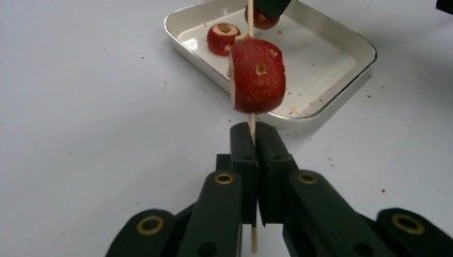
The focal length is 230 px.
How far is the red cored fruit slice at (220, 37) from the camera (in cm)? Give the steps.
Actual size ≈ 2.8 cm
Edges: (213, 51), (229, 23)
Size in the image = √((229 - 213)² + (51 - 23)²) = 32 px
Depth = focal length · actual size / size in the image = 230 · 2.8 / 32 = 20.1 cm
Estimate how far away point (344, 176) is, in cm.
14.7
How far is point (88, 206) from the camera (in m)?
0.117
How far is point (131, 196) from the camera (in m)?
0.122
